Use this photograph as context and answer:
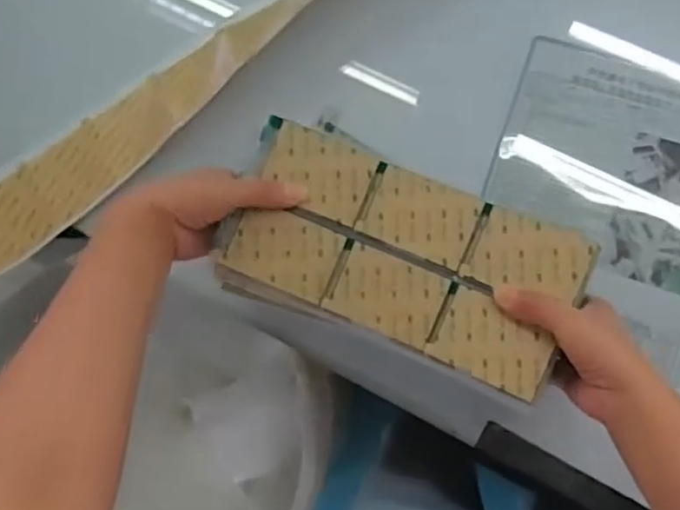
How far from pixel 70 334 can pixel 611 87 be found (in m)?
0.496

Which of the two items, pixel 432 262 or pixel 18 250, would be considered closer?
pixel 432 262

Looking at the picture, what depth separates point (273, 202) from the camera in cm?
51.9

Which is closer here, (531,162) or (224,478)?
(531,162)

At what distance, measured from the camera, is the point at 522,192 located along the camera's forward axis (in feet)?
1.929

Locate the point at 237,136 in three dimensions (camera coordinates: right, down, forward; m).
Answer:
(-0.097, -0.116, 0.641)

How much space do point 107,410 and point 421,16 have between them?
1.642ft

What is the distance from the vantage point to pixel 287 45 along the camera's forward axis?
63.5cm

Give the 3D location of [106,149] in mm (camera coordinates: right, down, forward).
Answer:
(-234, -107, 682)

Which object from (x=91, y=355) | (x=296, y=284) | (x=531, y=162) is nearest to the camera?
(x=91, y=355)

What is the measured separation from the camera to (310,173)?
20.77 inches

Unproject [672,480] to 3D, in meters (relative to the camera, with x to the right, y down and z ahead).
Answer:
(0.209, 0.141, 0.376)

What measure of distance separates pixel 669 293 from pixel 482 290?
0.191 m

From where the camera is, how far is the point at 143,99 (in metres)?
0.663

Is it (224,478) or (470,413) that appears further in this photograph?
(224,478)

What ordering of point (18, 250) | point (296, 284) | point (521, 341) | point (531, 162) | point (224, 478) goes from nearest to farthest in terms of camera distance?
1. point (521, 341)
2. point (296, 284)
3. point (531, 162)
4. point (18, 250)
5. point (224, 478)

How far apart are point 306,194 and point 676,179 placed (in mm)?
337

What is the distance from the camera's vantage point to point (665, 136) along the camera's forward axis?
55.7 centimetres

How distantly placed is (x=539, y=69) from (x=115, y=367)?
452 mm

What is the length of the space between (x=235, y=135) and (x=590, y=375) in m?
0.401

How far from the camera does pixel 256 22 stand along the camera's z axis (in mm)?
636

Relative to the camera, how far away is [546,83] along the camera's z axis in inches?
23.33

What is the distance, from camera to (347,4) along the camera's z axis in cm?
64.4
